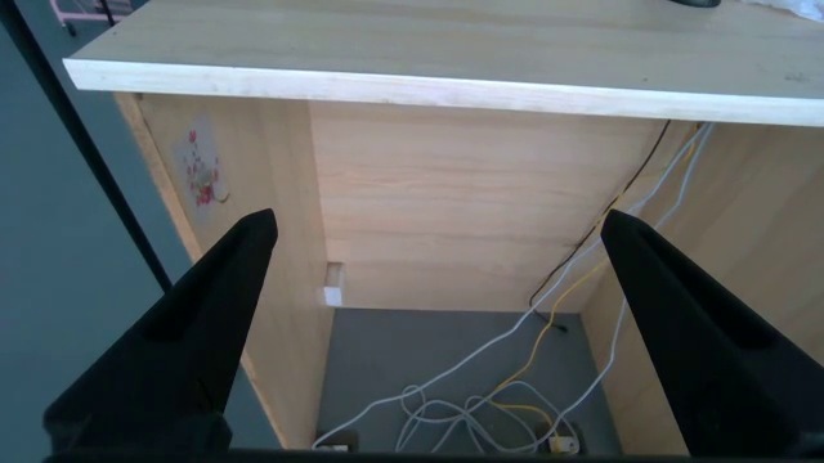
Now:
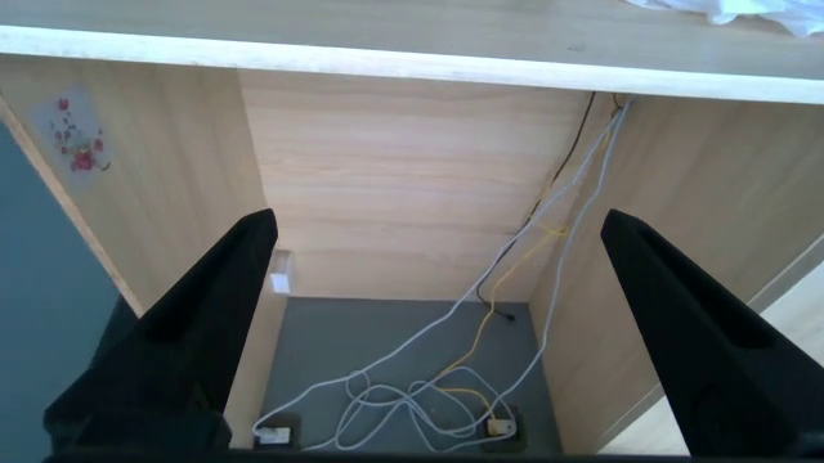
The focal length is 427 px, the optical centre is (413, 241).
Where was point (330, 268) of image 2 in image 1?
[381, 279]
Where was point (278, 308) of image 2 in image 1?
[326, 319]
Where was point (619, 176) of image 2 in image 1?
[704, 189]
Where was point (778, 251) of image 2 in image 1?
out of view
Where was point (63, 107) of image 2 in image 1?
[192, 139]
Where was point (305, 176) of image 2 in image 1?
[366, 189]
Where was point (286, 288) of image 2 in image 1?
[339, 301]
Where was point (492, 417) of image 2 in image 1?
[555, 435]
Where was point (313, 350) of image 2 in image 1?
[365, 364]
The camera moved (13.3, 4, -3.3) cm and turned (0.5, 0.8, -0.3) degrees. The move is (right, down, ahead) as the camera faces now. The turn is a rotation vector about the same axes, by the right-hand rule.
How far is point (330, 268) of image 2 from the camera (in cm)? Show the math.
Same point in image 1: (381, 279)
Lens distortion: small
Without the rotation = (381, 279) rotated by (-0.5, -0.8, 0.3) degrees = (375, 283)
Parallax in x = 375 - 330 = 45 px
Pixels from centre = 375 - 413 = -38 px
Depth = (focal length * move right - pixels from centre * move ahead) / parallax = (427 * 13.3 - (-38) * (-3.3)) / 45 = (5679.1 - 125.4) / 45 = 5553.7 / 45 = 123.4 cm
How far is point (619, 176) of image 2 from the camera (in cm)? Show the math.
Same point in image 1: (704, 189)
Lens distortion: small
Without the rotation = (704, 189) rotated by (-0.5, -0.8, 0.3) degrees = (695, 195)
Parallax in x = 695 - 619 = 76 px
Pixels from centre = 695 - 413 = 282 px
Depth = (focal length * move right - pixels from centre * move ahead) / parallax = (427 * 13.3 - 282 * (-3.3)) / 76 = (5679.1 - (-930.6)) / 76 = 6609.7 / 76 = 87.0 cm
